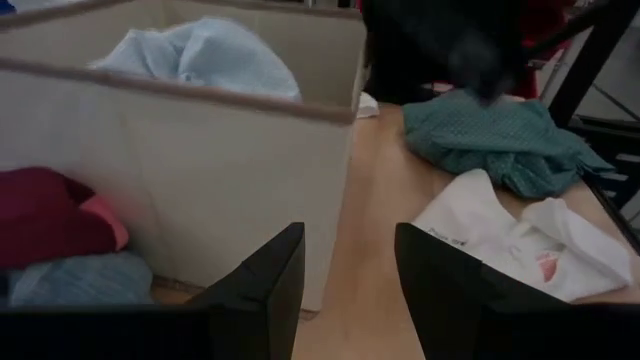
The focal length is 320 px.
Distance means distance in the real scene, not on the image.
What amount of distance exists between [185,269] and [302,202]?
0.151m

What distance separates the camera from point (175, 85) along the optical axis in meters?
0.185

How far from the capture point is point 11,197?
0.655ft

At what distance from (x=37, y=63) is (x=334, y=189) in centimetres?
19.6

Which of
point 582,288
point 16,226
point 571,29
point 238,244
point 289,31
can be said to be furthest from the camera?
point 571,29

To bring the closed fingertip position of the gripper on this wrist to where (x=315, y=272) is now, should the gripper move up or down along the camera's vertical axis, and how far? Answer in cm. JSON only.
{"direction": "down", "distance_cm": 5.1}

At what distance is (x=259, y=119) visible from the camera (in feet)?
0.620

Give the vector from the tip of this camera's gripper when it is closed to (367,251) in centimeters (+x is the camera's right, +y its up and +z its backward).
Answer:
(4.0, -5.7, -25.3)

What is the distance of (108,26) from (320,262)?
333 millimetres

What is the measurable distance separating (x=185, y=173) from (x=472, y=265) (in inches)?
7.84

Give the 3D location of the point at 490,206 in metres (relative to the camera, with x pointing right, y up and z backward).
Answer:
(0.221, -0.031, -0.424)

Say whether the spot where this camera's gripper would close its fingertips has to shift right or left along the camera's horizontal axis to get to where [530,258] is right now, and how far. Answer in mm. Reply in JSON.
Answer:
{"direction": "right", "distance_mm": 214}

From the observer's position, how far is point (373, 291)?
12.65 inches

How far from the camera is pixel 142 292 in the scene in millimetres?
212

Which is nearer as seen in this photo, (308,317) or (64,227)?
(64,227)

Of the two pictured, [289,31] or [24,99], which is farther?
[289,31]

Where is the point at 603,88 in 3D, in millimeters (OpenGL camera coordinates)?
(2892, 974, -3294)

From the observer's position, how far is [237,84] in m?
0.282

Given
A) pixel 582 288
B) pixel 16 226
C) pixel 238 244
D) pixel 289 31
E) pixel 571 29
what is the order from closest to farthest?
pixel 16 226
pixel 238 244
pixel 582 288
pixel 289 31
pixel 571 29

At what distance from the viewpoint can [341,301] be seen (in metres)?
0.310

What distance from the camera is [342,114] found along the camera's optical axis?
0.172 meters

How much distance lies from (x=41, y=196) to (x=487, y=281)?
0.255m

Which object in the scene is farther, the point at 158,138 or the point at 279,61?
the point at 279,61

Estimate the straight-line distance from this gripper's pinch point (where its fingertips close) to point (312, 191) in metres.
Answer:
0.102

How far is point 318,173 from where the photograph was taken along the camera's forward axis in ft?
0.658

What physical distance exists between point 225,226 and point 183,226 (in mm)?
38

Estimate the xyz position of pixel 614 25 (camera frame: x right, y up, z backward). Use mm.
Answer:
(494, 267, -543)
